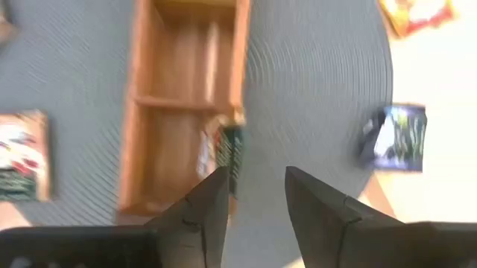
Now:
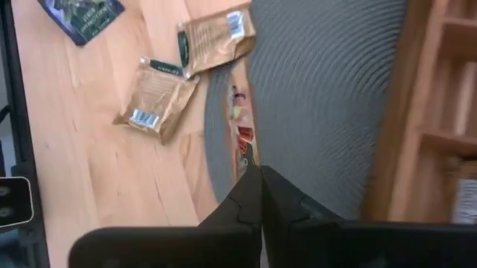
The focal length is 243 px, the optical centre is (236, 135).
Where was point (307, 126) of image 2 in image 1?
[82, 103]
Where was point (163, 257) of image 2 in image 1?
on the gripper
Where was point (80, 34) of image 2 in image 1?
out of view
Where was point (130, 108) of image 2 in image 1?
out of view
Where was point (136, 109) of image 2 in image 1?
out of view
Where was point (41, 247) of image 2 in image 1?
out of view
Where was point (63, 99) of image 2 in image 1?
out of view
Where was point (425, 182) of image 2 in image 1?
[184, 139]
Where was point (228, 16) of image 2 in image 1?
out of view
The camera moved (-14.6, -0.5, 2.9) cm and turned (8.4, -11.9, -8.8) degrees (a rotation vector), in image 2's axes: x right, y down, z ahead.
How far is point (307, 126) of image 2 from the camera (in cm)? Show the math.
Same point in image 1: (82, 103)
Lens distortion: small
Without the rotation = (82, 103) rotated by (-8.4, 11.9, 8.8) degrees = (150, 123)
Shift in x = 150 - 307 = -157 px
Pixels from centre = 150 - 236 = -86 px
Depth = (focal length * move right - pixels from centre * move ahead) / shift = (243 * (-14.6) - (-86) * 2.9) / (-157) = (-3547.8 - (-249.4)) / (-157) = -3298.4 / (-157) = 21.0 cm
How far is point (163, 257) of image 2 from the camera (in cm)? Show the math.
Same point in image 1: it moves with the camera, so can't triangulate
Depth by eye ≈ 3.5 cm
